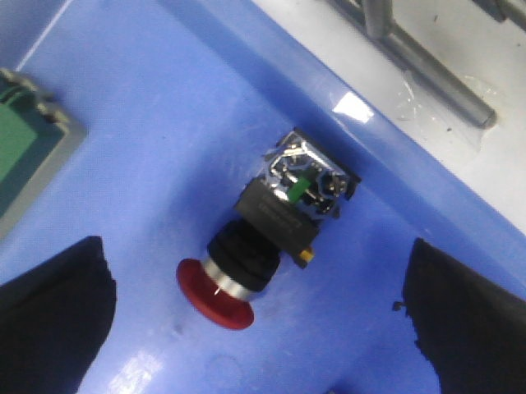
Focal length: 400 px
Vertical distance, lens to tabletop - 18.3 centimetres
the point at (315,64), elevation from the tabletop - 2.9 centimetres
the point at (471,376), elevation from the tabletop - 10.5 centimetres
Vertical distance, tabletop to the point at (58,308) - 11.5 centimetres
